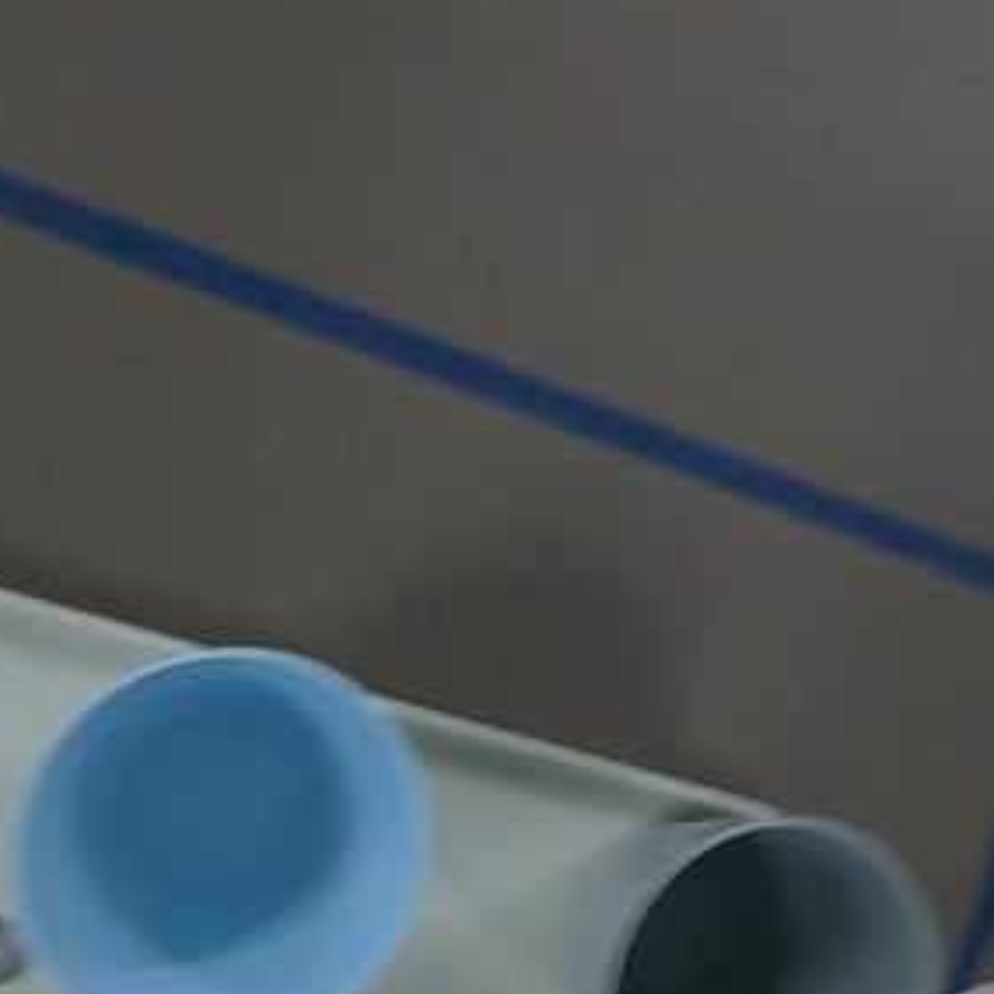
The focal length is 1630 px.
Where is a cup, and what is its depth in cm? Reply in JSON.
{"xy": [222, 827], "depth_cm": 38.2}
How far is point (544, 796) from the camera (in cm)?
41.0
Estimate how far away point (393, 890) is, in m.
0.33
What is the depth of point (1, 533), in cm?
37.3
